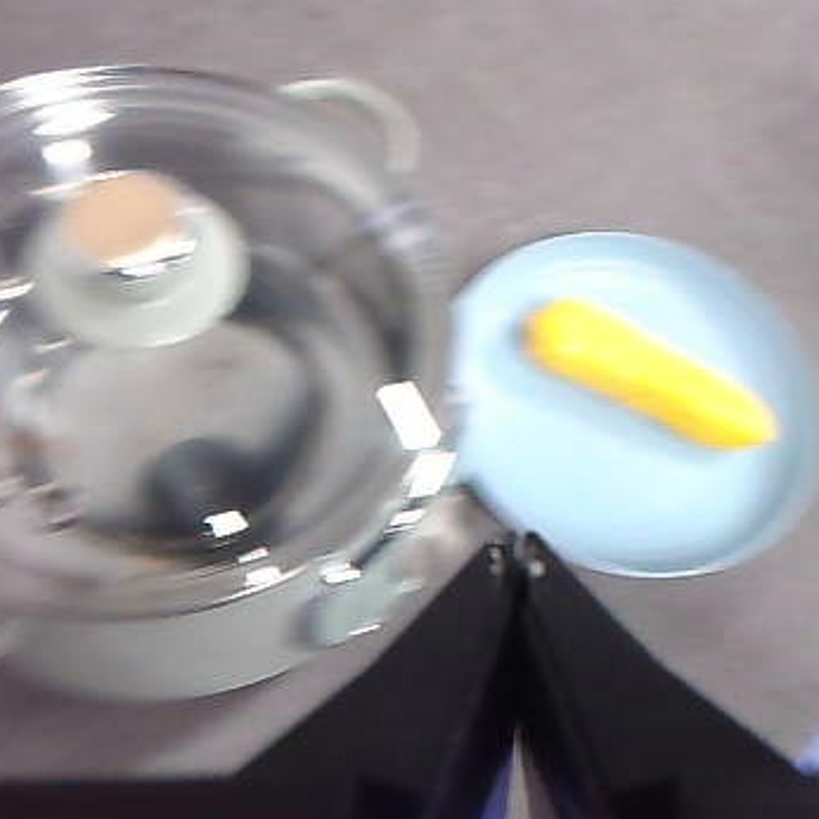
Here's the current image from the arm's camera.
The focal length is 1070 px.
How wide is the corn, for grasping purposes?
1. 2.4 in
2. 1.5 in
3. 1.0 in
Answer: 2
Measure longest side of the corn.
1. 12.2 in
2. 5.6 in
Answer: 2
What's the range from the camera to the light-blue plate?
1. 10.2 in
2. 21.5 in
Answer: 2
